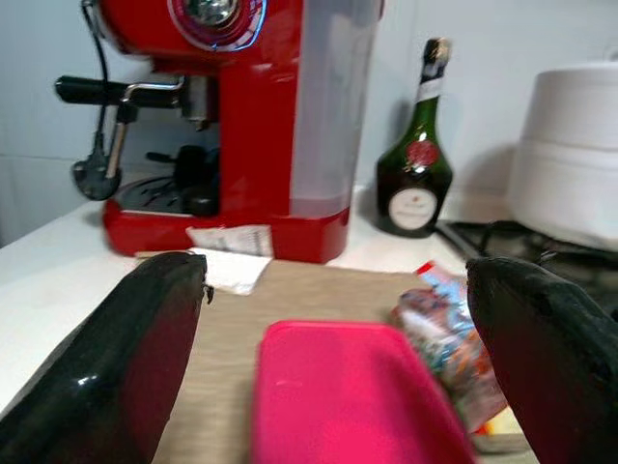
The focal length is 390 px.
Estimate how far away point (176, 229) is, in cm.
36.4
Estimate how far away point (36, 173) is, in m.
0.55
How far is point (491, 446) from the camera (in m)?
0.18
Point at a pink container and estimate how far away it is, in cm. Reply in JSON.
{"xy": [346, 393], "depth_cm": 13.2}
